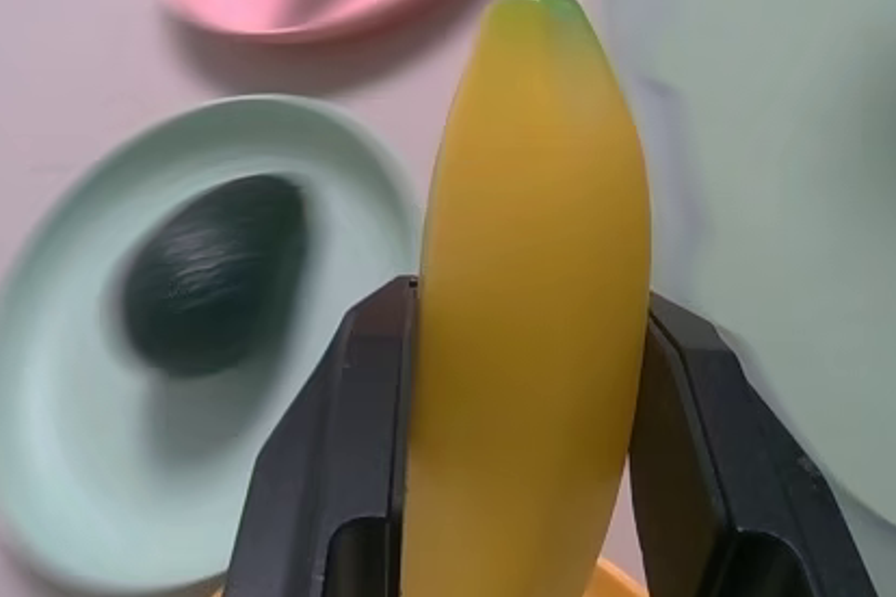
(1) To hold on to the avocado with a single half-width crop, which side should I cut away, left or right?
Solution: right
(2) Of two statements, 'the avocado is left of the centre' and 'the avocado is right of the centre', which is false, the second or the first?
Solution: the second
